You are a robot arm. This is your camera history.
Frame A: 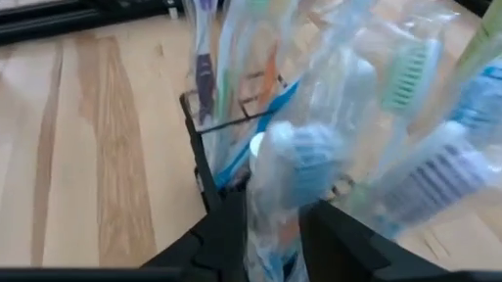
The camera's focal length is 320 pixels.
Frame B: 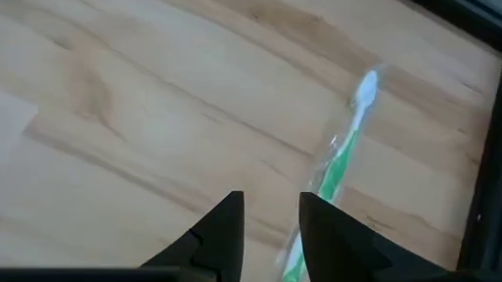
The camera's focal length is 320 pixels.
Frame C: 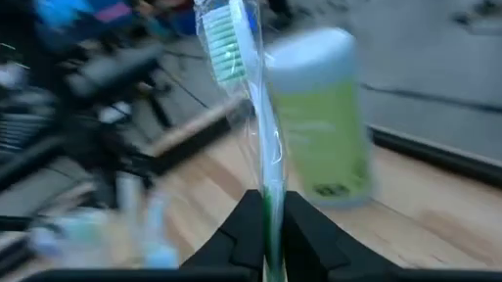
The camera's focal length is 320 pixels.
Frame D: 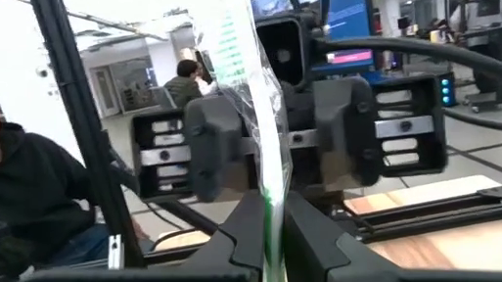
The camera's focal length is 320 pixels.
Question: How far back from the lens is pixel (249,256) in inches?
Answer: 2.4 inches

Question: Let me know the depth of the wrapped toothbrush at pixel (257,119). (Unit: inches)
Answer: 3.8 inches

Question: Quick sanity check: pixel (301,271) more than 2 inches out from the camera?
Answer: Yes

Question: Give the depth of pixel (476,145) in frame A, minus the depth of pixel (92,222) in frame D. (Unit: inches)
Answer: -44.8 inches

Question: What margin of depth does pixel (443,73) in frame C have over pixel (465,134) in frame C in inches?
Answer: 23.6 inches

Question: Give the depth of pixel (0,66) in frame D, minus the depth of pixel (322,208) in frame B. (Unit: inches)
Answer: 130.2 inches

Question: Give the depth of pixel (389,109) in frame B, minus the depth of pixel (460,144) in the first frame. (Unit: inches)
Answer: 6.4 inches

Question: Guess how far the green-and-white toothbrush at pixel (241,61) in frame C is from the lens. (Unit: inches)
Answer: 3.9 inches

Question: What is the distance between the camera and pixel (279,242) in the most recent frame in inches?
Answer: 3.6 inches

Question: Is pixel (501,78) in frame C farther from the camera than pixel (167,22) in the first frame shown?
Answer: Yes

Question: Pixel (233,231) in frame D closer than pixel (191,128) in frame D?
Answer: Yes

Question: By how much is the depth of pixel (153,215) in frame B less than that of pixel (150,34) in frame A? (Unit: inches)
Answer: 9.9 inches

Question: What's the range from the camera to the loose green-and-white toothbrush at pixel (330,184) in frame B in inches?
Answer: 9.3 inches

